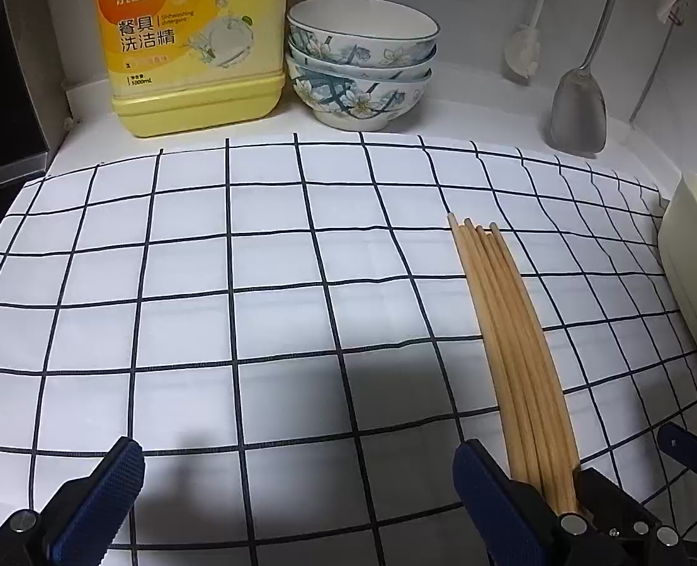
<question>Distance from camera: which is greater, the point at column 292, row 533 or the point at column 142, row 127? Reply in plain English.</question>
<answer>Of the point at column 292, row 533 and the point at column 142, row 127, the one with the larger depth is the point at column 142, row 127.</answer>
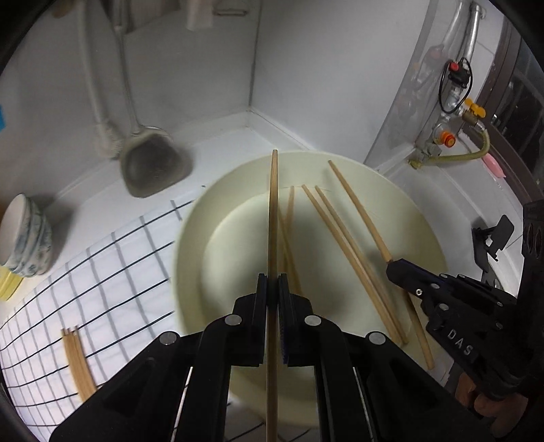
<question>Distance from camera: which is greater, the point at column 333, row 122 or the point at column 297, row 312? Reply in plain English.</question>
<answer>Of the point at column 333, row 122 and the point at column 297, row 312, the one with the larger depth is the point at column 333, row 122.</answer>
